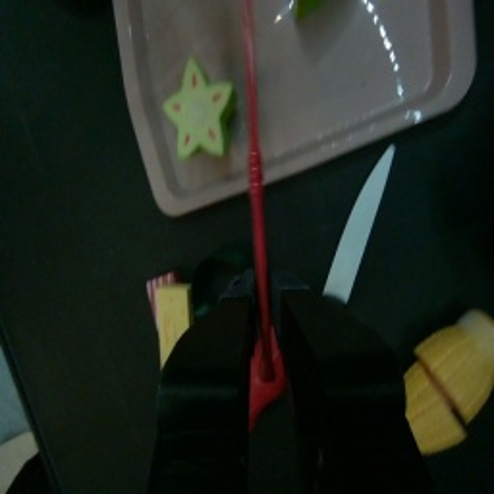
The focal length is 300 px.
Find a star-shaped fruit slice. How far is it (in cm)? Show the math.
Location: (199, 112)
Endpoints: (165, 105), (228, 114)
Apparent size = √((228 − 165)² + (114 − 105)²) = 64 px
Actual size ≈ 4.7 cm
Depth = focal length × actual size / apparent size = 300 × 4.7 / 64 = 22.0 cm
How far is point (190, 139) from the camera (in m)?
0.22
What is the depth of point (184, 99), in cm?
22.0
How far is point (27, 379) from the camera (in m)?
0.32
